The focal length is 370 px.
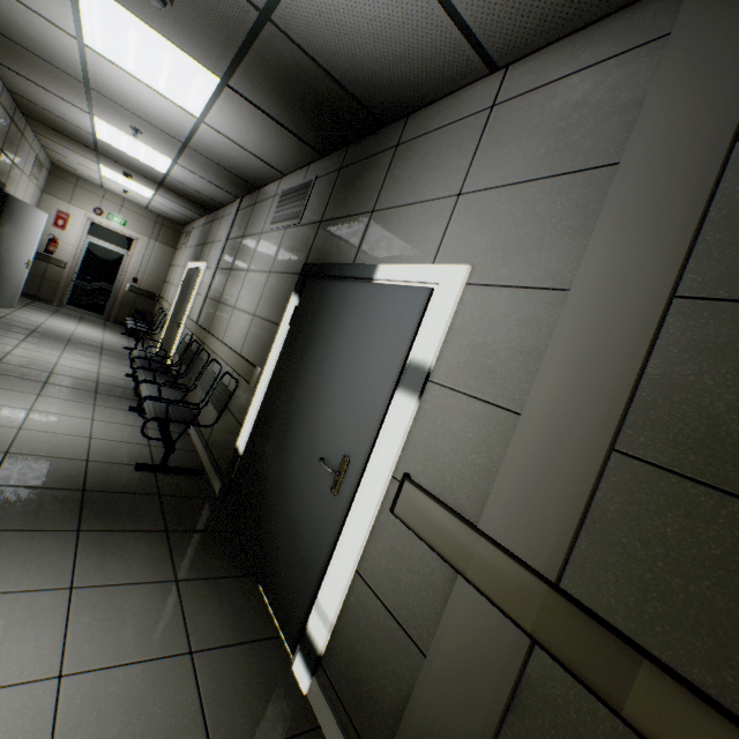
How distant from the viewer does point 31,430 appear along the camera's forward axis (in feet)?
10.5

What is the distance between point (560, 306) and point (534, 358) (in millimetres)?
211

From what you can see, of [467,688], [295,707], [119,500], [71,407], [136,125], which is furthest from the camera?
[136,125]

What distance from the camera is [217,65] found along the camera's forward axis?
2.80 m

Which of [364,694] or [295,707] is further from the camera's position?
[295,707]

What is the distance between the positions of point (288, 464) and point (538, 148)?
88.3 inches

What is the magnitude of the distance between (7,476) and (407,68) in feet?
12.1

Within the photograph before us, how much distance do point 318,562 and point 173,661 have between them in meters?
0.75

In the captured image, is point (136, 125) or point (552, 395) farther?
point (136, 125)

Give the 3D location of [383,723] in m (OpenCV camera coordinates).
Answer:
(0.06, 1.38, 1.45)

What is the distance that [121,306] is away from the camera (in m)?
10.4

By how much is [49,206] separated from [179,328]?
5.97 metres

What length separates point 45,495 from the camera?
2.46 meters

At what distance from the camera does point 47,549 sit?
2053mm

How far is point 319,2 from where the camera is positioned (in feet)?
6.43

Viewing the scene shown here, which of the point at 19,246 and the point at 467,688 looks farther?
the point at 19,246

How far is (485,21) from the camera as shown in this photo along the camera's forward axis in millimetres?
1731

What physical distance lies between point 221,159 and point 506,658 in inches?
215

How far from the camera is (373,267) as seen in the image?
234 centimetres

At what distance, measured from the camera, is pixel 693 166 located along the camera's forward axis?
1.12m

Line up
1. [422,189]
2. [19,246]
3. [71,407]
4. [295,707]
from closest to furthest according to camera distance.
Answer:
[295,707] < [422,189] < [71,407] < [19,246]

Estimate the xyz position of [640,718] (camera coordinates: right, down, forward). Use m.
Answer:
(0.64, 0.83, 0.88)

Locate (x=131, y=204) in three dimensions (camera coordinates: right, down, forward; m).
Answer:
(-6.44, -4.45, 9.98)
